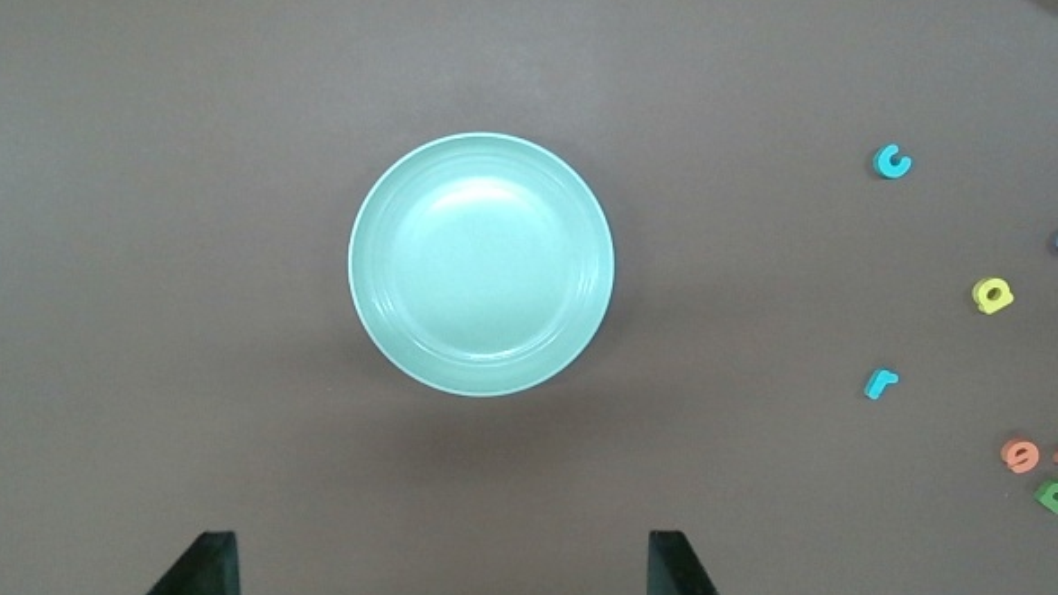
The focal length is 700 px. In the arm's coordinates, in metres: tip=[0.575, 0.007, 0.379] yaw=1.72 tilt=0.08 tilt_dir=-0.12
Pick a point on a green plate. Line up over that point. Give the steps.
Green plate: pixel (484, 266)
Going straight down, the gripper lands at: (485, 283)
Error right in the picture ≈ -0.001 m
Error up in the picture ≈ 0.013 m
Picture right, in the arm's axes = (cos(yaw), sin(yaw)) = (cos(1.72), sin(1.72)) = (-0.149, 0.989)
Picture up, in the arm's axes = (-sin(yaw), cos(yaw)) = (-0.989, -0.149)
Move = error right × picture right + error up × picture up = -0.001 × (-0.149, 0.989) + 0.013 × (-0.989, -0.149) = (-0.013, -0.003) m
Goal = tip + move = (0.575, 0.007) + (-0.013, -0.003) = (0.562, 0.004) m
Length of the move = √((-0.013)² + (-0.003)²) = 0.013 m
Lined up already (within 0.02 m)? 0.013 < 0.02, so yes
